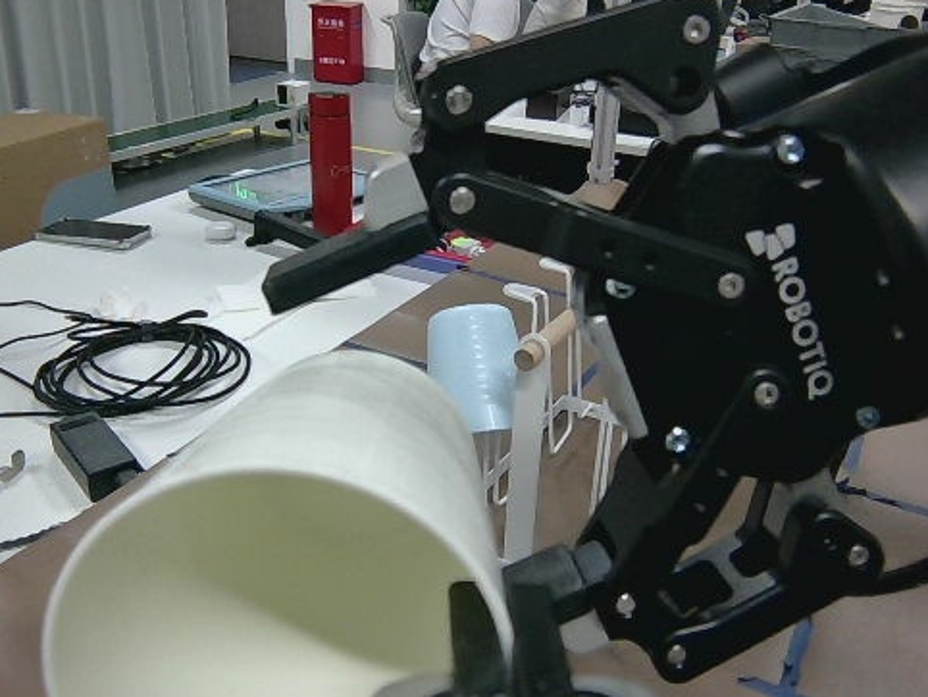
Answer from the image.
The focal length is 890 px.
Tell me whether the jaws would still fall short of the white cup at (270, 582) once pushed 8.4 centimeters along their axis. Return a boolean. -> False
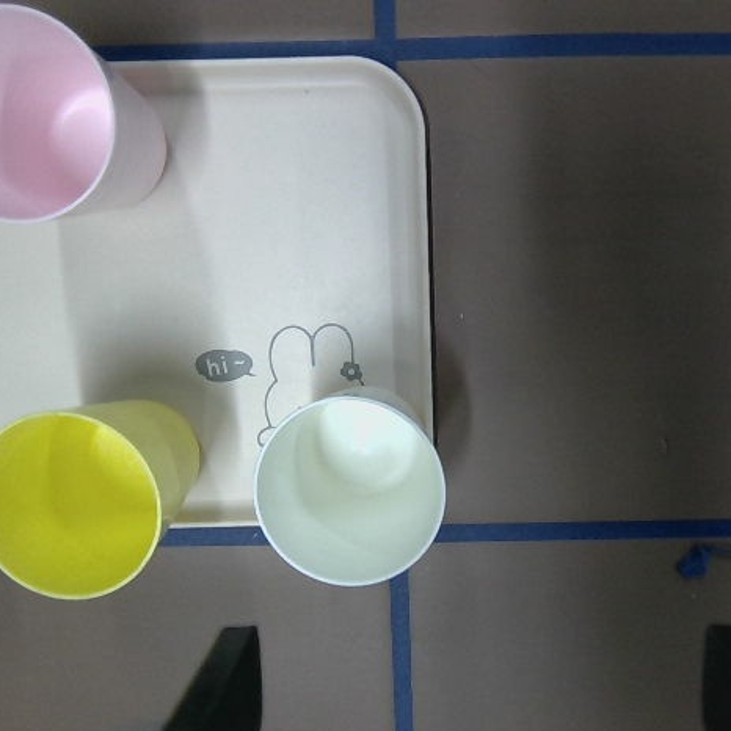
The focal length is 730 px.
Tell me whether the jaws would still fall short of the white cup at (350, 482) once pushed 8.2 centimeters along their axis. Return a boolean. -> True
